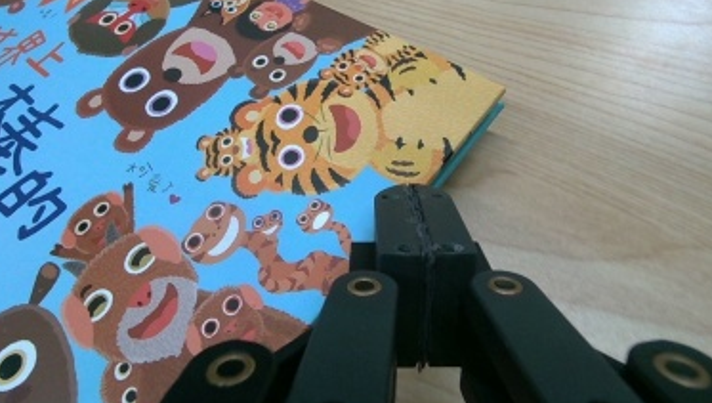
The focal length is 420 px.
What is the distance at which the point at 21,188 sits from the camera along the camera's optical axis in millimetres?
128

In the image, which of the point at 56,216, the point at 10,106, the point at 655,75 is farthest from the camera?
the point at 10,106

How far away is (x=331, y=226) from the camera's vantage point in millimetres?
101

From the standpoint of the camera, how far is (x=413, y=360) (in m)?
0.081

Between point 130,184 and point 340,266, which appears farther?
point 130,184

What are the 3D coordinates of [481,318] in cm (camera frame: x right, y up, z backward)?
(2.0, -1.9, -6.6)

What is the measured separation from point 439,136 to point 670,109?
8.1cm

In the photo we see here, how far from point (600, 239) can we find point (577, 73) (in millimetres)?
64

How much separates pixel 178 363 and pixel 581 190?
0.386ft

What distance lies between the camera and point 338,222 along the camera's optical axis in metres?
0.101

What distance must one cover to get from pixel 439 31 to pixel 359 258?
0.390 feet

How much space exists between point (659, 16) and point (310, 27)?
0.132 meters

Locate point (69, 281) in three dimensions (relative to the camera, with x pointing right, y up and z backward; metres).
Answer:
(-0.068, -0.019, -0.102)

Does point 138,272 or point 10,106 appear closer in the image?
point 138,272

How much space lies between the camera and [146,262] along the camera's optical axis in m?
0.102

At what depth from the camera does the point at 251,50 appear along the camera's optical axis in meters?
0.155

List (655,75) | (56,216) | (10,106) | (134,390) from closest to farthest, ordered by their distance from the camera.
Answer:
(134,390) < (56,216) < (655,75) < (10,106)

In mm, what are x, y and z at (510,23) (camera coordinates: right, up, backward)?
(62, 71, -160)

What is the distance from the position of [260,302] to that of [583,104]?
12.2cm

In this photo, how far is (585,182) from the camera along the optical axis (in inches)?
4.87

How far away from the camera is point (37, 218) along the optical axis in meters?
0.118

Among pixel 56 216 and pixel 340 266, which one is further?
pixel 56 216

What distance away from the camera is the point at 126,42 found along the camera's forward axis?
0.169 m
